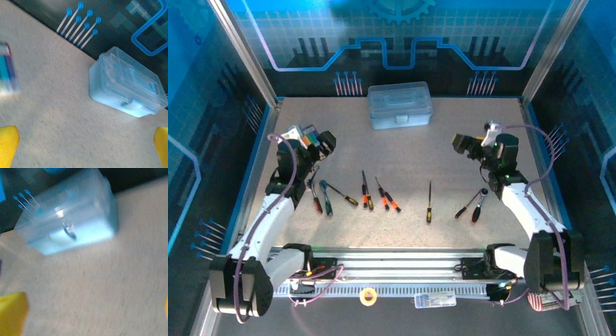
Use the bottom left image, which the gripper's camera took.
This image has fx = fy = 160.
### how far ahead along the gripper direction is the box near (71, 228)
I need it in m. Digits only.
0.277

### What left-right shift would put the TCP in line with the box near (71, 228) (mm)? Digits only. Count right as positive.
-55

